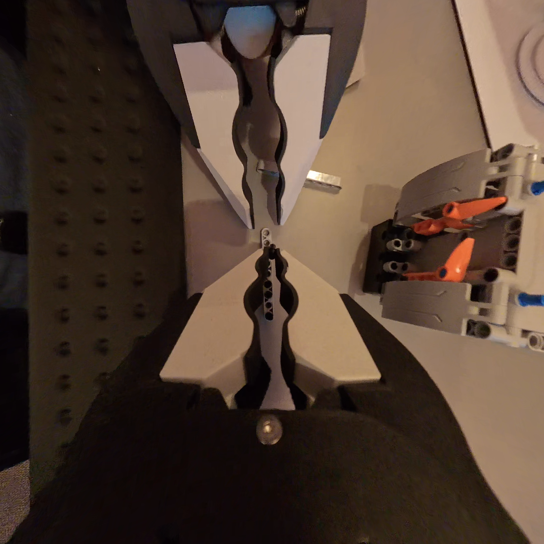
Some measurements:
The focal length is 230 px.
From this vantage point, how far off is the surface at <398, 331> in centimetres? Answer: Estimated at 19.1 centimetres.
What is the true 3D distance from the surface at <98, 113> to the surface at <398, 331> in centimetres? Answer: About 27.9 centimetres.
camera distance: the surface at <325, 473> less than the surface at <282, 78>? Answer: Yes.
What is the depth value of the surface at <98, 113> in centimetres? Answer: It's about 15.9 centimetres away.
